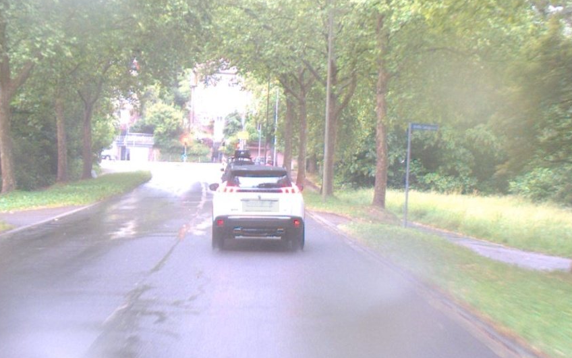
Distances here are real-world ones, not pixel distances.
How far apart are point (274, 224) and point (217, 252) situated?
1226 millimetres

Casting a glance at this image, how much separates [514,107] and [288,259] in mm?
10858

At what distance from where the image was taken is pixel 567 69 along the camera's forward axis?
2737cm

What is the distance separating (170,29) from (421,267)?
107 feet

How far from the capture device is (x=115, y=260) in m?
17.5

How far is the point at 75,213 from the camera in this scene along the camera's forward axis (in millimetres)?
33525

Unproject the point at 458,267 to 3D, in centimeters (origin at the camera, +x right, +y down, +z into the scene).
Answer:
(252, 124, 1592)

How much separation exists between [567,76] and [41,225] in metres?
13.4

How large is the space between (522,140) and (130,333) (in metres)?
19.6

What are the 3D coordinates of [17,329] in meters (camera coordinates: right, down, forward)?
(-2.47, 1.32, 10.03)

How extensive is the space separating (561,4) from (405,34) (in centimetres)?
1245

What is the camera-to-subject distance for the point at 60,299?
1224 cm

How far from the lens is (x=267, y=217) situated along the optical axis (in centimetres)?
1971

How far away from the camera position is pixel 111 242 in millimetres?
21199

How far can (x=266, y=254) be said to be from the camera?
19504 millimetres

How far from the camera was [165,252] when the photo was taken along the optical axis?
18.9 m

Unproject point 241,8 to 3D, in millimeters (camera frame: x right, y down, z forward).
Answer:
(-2136, -7758, 51918)

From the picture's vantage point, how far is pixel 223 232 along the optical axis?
19.8 metres
